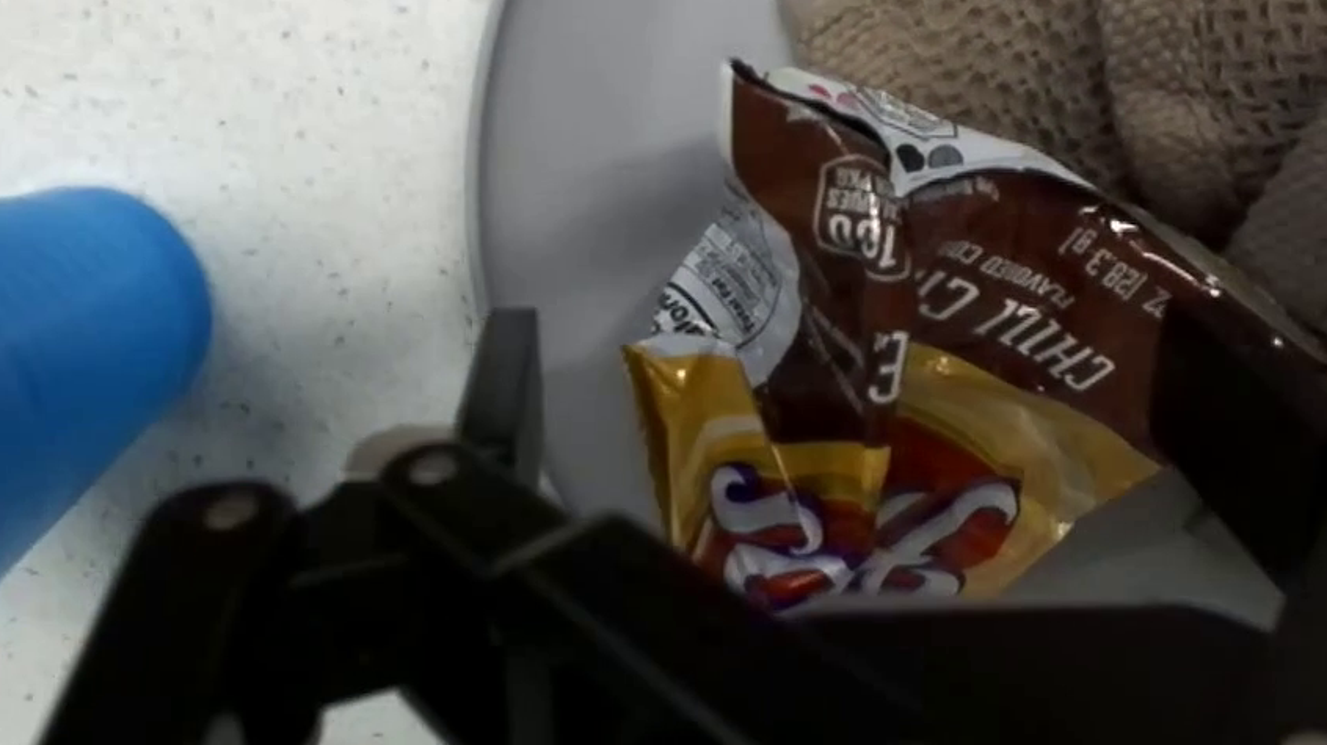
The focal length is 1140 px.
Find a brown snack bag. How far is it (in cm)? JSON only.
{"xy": [891, 363], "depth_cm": 17.8}
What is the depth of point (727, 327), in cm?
22.5
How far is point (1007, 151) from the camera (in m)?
0.196
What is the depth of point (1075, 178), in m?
0.189
